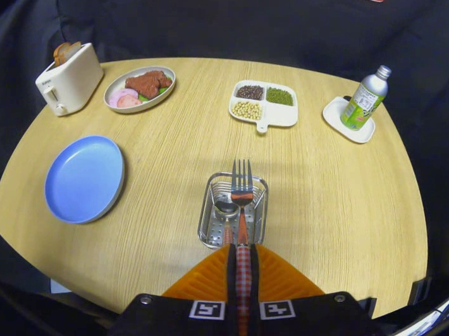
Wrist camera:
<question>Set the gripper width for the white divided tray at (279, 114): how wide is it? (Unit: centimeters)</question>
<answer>~15.0 centimeters</answer>
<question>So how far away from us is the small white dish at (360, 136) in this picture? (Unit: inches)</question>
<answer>~16.2 inches</answer>
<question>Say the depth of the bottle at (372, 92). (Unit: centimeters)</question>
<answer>~32.5 centimeters</answer>
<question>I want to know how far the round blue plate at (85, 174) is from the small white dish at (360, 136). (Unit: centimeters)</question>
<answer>~58.9 centimeters</answer>
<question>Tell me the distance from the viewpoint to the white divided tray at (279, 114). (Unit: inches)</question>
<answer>~16.6 inches</answer>
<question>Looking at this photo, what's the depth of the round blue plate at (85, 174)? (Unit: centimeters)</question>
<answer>~31.8 centimeters</answer>
